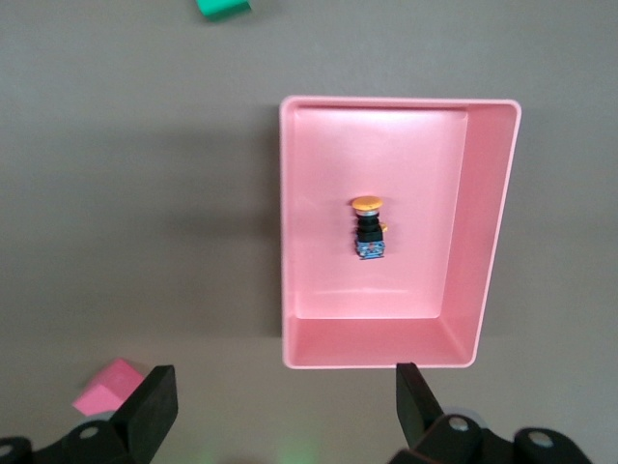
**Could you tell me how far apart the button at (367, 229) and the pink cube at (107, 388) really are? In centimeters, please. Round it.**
The straight-line distance between the button at (367, 229) and the pink cube at (107, 388) is 43 cm.

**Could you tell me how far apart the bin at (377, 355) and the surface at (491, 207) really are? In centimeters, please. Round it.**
The straight-line distance between the bin at (377, 355) and the surface at (491, 207) is 23 cm.

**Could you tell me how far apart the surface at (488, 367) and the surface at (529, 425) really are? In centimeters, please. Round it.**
The straight-line distance between the surface at (488, 367) and the surface at (529, 425) is 16 cm.

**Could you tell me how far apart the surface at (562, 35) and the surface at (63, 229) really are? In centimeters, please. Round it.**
The straight-line distance between the surface at (562, 35) and the surface at (63, 229) is 68 cm.

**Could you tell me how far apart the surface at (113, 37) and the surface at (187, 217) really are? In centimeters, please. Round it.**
The straight-line distance between the surface at (113, 37) and the surface at (187, 217) is 23 cm.

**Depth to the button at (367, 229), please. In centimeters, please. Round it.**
Seen from the camera, the button at (367, 229) lies at a depth of 49 cm.

